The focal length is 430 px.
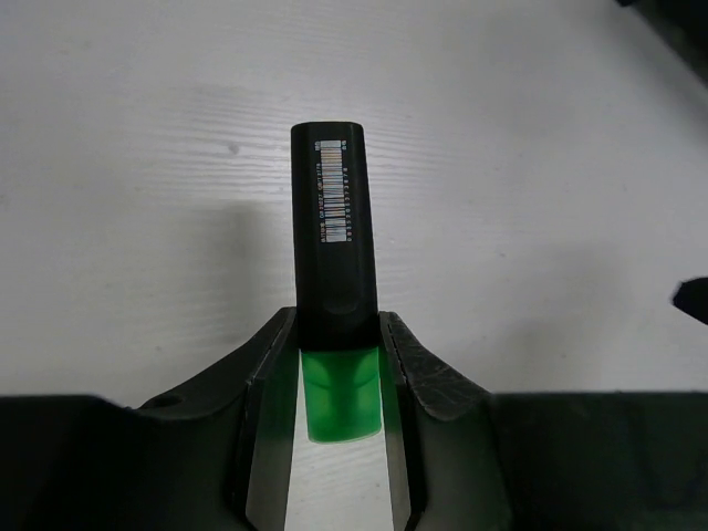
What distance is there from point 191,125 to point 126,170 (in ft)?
0.110

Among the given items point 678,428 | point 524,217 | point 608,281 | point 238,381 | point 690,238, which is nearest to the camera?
point 678,428

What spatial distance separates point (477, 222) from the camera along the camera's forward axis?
252mm

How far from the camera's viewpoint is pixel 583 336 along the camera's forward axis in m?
0.287

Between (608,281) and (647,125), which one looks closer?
(608,281)

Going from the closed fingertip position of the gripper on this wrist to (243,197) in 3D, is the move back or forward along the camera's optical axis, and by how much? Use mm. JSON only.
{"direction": "forward", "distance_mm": 47}

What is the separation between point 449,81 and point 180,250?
173 millimetres

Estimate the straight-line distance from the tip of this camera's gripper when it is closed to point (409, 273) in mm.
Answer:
91

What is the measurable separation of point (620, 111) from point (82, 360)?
0.360 meters

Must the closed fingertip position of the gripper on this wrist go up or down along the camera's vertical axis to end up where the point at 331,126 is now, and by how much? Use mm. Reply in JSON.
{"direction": "up", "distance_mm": 62}

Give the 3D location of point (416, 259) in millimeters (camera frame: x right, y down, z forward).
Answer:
(32, -7, 234)

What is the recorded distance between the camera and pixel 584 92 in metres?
0.291

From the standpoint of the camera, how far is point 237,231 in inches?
7.67

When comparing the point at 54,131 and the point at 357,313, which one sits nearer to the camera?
the point at 357,313

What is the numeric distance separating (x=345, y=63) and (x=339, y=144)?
0.104 m

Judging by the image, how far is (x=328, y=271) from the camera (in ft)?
0.448

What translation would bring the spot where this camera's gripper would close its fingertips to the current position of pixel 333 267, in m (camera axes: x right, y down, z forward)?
(-0.002, -0.018, -0.013)

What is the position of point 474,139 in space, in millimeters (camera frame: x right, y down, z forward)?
(68, -77, 252)

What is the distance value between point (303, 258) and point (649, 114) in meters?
0.319

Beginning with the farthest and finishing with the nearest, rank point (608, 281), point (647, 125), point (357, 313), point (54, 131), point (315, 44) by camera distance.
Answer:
point (647, 125), point (608, 281), point (315, 44), point (54, 131), point (357, 313)

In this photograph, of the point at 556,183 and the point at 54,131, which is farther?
the point at 556,183

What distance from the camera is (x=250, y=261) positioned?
0.197 m

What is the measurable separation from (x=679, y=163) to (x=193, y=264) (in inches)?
14.41

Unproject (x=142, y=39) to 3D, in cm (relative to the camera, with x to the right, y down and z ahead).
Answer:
(-9.0, -9.8, 18.0)

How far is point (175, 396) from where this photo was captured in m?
0.073

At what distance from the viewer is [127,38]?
0.177 metres

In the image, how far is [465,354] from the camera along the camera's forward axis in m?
0.246
